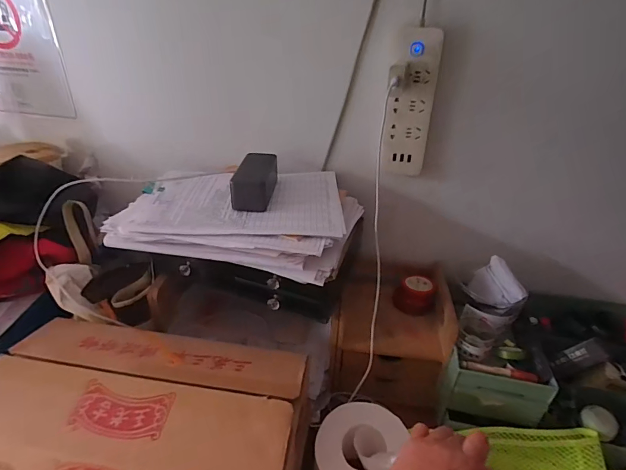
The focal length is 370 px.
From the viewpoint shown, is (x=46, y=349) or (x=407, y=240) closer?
(x=46, y=349)

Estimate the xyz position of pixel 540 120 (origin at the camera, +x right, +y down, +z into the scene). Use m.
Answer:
(0.437, -0.220, 0.715)

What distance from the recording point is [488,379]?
546 millimetres

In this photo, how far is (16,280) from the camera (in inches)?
24.98

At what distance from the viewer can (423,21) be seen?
51.4cm

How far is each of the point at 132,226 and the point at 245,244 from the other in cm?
17.3

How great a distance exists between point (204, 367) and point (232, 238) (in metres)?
0.174

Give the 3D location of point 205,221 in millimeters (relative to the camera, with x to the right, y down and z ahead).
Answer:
(-156, -20, 536)

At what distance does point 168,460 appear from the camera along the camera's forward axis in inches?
16.09

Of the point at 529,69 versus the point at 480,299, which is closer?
the point at 480,299

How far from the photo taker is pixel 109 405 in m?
0.443

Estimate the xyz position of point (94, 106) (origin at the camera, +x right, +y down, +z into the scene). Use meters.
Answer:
(-0.437, -0.256, 0.741)

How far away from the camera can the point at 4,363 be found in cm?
47.7

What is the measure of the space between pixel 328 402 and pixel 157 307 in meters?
0.337

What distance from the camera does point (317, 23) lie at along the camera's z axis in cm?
56.6

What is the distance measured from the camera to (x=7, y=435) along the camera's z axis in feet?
1.417

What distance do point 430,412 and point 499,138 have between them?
59.3 centimetres

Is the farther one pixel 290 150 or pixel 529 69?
pixel 529 69

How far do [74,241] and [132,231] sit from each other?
0.264 meters

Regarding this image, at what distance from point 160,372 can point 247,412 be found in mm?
131

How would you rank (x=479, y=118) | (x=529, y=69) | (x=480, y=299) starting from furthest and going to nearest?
(x=479, y=118)
(x=529, y=69)
(x=480, y=299)

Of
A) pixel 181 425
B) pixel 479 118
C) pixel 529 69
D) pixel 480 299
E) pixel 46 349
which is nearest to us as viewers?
pixel 181 425

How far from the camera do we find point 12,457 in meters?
0.437
